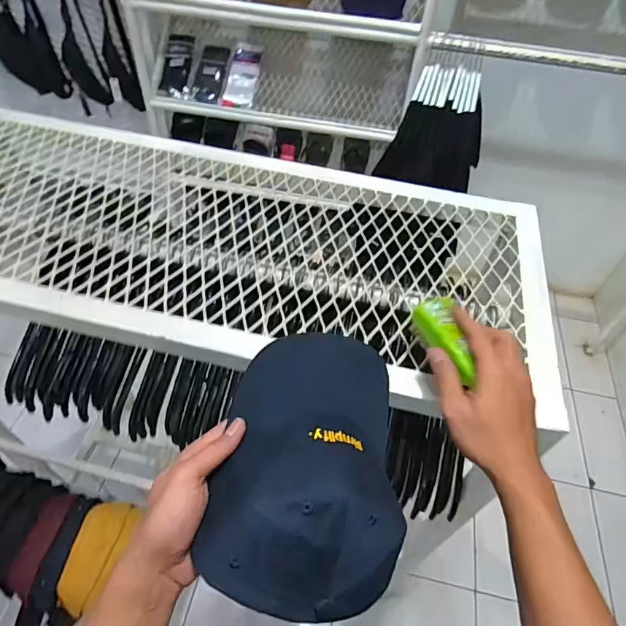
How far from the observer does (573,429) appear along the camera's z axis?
1.721 m

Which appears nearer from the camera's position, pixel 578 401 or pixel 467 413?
pixel 467 413

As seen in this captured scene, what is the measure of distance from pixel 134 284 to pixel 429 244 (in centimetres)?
40.6

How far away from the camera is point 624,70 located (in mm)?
1092

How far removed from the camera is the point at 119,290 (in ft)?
1.840

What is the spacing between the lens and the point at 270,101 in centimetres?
141.8

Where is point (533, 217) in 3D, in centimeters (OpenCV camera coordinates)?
(34.0, -14.8, 68.5)

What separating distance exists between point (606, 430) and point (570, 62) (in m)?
1.306

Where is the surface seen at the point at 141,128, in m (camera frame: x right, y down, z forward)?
(-0.663, -0.714, 1.726)

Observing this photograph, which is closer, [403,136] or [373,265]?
[373,265]

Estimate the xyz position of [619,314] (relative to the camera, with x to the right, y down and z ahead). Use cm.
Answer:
(124.9, 0.7, 181.3)

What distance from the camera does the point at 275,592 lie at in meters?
0.305

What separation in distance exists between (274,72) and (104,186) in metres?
0.962

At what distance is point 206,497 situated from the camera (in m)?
0.345

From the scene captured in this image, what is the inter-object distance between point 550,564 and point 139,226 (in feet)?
2.019

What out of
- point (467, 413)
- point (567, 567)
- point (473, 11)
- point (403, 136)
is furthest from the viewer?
point (473, 11)

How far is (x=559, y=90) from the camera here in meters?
1.473

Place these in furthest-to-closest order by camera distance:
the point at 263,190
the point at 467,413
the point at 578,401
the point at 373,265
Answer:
the point at 578,401 → the point at 263,190 → the point at 373,265 → the point at 467,413

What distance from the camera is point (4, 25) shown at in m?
1.571

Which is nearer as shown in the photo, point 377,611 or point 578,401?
point 377,611

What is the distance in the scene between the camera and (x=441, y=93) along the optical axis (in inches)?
47.63

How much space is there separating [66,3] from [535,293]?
1.751 meters
